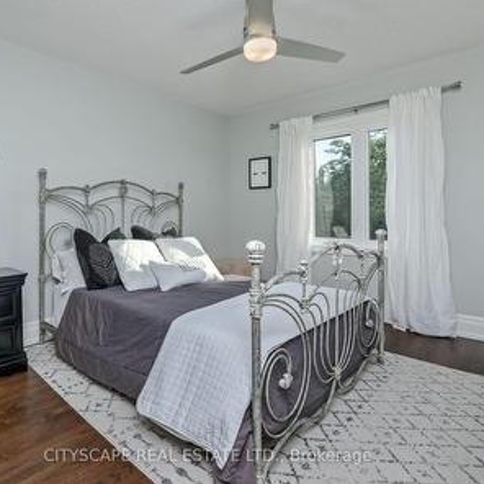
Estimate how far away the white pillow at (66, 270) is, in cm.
296.3
